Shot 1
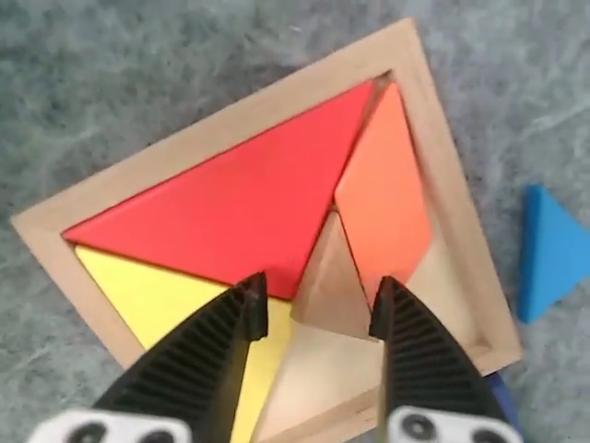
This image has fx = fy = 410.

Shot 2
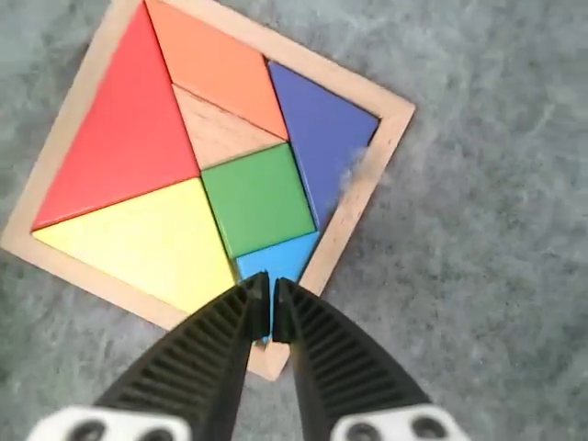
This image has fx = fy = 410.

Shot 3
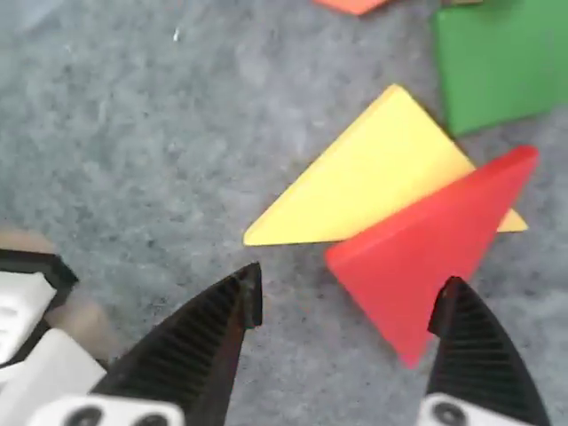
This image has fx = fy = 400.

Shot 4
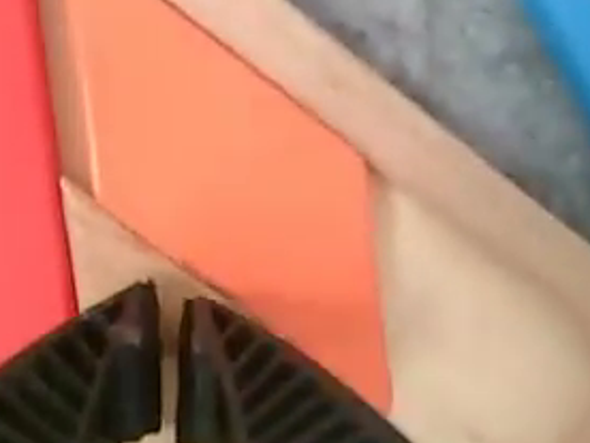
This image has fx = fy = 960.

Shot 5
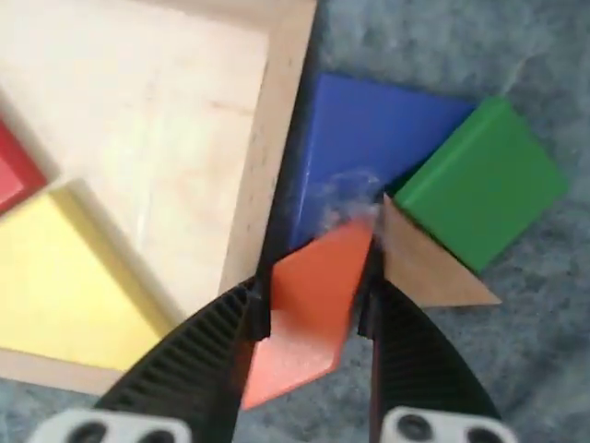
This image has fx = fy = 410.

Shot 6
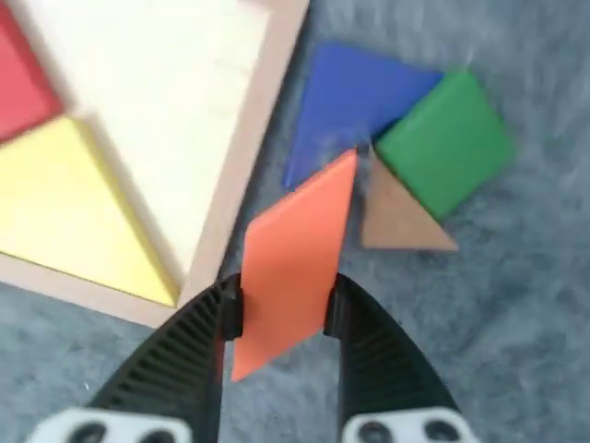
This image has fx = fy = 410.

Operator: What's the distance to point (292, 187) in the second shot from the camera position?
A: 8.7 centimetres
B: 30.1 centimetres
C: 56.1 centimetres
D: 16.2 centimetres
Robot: D: 16.2 centimetres
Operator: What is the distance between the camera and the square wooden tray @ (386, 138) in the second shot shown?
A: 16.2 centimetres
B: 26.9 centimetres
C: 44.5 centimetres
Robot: A: 16.2 centimetres
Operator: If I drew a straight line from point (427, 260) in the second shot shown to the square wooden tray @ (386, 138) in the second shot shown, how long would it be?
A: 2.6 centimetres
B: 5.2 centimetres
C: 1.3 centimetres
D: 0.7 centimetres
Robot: B: 5.2 centimetres
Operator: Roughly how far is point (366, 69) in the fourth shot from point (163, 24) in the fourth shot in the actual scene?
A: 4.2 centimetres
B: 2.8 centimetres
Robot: B: 2.8 centimetres
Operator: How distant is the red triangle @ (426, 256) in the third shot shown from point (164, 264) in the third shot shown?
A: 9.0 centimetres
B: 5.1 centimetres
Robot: A: 9.0 centimetres
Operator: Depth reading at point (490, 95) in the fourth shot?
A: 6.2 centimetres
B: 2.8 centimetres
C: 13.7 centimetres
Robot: C: 13.7 centimetres
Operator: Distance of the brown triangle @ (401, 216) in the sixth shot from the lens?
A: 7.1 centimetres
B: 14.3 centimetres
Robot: B: 14.3 centimetres
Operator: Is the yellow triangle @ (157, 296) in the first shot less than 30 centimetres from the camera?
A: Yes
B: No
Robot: A: Yes
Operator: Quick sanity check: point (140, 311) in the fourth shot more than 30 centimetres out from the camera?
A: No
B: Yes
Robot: A: No
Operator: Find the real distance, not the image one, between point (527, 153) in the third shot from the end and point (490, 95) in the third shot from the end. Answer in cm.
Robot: 1.0 centimetres
